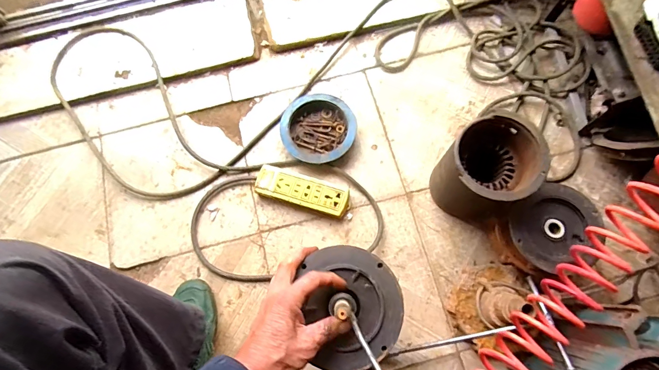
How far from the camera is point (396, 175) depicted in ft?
2.502

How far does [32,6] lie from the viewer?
895 millimetres

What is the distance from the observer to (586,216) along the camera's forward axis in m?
0.602

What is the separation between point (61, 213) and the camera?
0.776 metres

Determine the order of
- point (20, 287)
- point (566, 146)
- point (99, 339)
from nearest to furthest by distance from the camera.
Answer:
point (20, 287) < point (99, 339) < point (566, 146)

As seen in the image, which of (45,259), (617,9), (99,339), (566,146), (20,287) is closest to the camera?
(20,287)

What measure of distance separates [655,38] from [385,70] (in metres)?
0.468

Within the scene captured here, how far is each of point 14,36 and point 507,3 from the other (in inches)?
46.80

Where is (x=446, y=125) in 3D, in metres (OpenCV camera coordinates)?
(0.257, -0.131, 0.795)

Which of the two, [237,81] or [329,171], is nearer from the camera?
[329,171]

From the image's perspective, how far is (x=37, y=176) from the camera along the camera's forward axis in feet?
2.626

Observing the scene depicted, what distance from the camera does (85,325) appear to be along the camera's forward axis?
0.986 ft

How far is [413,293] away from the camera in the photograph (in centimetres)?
69.4

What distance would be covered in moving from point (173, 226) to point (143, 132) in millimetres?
233

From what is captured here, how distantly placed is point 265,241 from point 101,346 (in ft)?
1.396

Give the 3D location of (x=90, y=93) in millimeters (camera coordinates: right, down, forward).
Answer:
(-552, -212, 840)

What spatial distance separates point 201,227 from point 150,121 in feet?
0.919

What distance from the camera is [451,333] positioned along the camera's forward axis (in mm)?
668

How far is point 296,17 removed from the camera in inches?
34.78

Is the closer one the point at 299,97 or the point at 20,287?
the point at 20,287

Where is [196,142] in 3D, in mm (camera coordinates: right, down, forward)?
(-294, -95, 801)

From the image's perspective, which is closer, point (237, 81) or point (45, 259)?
point (45, 259)

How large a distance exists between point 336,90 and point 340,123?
0.091 meters
